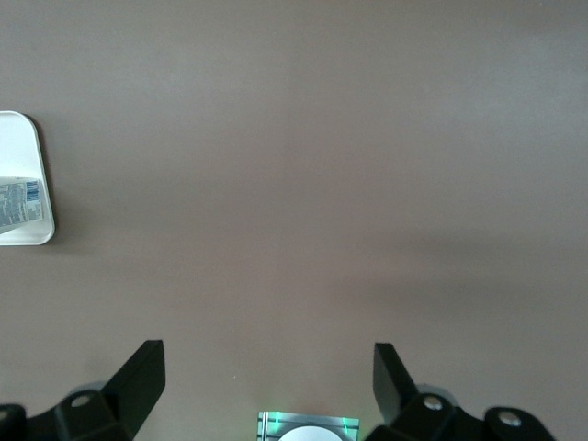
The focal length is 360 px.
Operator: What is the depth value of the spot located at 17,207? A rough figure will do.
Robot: about 555 mm
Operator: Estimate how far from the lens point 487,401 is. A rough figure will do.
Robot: about 659 mm
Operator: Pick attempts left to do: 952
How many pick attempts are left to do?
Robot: There are 952 pick attempts left to do.
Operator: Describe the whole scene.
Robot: A plain grey-brown surface fills most of the view, with a white tray-like object and a printed label partly visible at the left edge. Two black gripper fingers reach in from the bottom corners. Between them, at the bottom edge, is part of a teal-edged item with a rounded white shape.
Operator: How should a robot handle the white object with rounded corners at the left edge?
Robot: Grip its rim gently and keep it level.
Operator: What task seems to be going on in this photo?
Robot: The open gripper seems to be moving over a mostly bare surface, possibly to pick up or place an item, though the exact task isn't clear.
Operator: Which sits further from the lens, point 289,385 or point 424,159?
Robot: point 289,385
